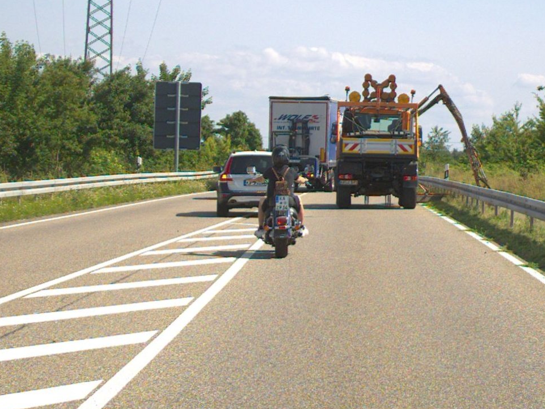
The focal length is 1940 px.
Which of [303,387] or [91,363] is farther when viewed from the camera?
[91,363]

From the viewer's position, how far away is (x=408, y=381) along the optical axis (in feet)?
42.5

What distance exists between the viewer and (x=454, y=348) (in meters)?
15.2

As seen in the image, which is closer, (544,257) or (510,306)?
(510,306)

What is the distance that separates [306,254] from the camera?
27.8 m

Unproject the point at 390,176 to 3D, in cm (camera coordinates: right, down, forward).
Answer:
(326, -77, 5346)

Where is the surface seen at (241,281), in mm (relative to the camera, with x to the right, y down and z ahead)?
(-356, 879, 22267)

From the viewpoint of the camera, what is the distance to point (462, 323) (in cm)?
1745

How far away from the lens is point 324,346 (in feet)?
50.0

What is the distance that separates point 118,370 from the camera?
13440 mm

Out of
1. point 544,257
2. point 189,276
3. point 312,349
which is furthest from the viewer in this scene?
point 544,257

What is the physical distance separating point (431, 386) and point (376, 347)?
2.52 meters

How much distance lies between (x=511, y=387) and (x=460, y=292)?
8.34 meters

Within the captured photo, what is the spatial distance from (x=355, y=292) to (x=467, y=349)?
5.63 meters

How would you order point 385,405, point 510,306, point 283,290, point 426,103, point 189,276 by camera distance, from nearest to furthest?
point 385,405 → point 510,306 → point 283,290 → point 189,276 → point 426,103

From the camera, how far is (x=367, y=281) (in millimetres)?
22613

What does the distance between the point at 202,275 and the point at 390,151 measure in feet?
101

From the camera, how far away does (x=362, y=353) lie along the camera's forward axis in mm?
14759

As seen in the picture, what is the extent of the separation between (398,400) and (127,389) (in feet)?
5.74

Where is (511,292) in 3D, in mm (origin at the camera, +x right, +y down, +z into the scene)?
(2593, 955, 21011)

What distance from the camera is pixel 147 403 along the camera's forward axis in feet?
38.8

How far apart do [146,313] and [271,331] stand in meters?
1.98

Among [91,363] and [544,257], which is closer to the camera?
[91,363]
